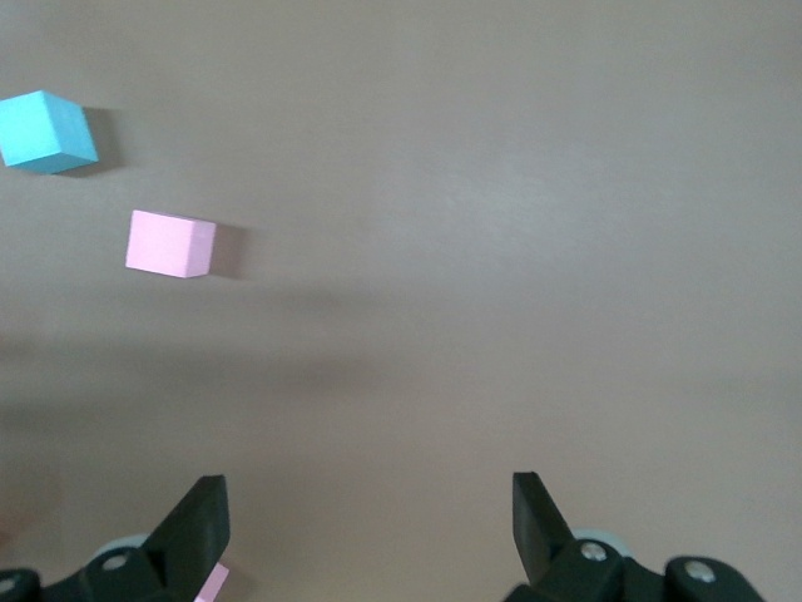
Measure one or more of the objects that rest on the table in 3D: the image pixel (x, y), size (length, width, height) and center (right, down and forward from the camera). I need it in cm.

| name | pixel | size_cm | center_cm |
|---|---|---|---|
| pink cube | [176, 246] | [7.1, 6.0, 6.0] | [-23.8, -6.1, 51.7] |

